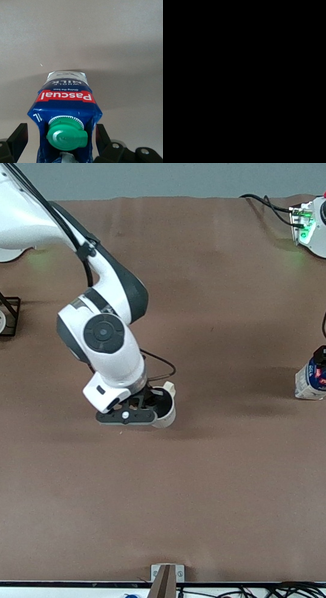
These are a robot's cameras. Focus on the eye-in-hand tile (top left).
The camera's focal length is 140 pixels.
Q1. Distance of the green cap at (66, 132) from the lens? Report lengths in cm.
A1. The depth is 12.0 centimetres.

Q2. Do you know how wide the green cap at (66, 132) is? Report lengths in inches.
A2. About 1.3 inches.

